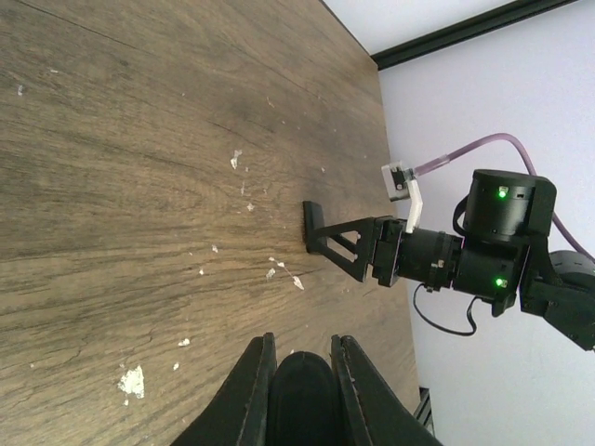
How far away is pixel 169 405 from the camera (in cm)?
23.9

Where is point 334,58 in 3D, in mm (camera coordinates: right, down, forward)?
(52, -268, 577)

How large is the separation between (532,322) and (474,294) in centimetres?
43.5

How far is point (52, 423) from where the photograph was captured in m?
0.181

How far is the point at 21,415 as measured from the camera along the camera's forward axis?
171 mm

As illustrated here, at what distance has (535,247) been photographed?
1.064 ft

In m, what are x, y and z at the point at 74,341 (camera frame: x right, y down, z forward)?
(-0.122, 0.062, 0.195)

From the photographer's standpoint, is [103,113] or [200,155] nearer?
[103,113]

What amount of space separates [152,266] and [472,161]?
676 millimetres

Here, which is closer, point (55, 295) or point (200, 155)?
point (55, 295)

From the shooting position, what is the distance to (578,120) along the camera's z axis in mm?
640

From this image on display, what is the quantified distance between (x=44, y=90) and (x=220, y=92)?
0.504 feet

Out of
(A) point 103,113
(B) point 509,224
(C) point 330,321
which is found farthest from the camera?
(C) point 330,321

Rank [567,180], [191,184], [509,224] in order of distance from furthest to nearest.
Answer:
[567,180]
[509,224]
[191,184]

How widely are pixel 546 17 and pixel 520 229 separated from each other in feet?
1.889

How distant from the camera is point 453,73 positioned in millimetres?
746

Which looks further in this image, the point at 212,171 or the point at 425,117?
the point at 425,117

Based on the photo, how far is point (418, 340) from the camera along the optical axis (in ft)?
2.548

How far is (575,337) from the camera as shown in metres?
0.311

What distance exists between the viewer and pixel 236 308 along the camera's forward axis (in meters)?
0.307

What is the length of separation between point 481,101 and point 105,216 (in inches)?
28.81

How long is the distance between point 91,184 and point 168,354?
12.1cm

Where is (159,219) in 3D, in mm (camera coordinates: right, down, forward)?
(-99, -5, 253)
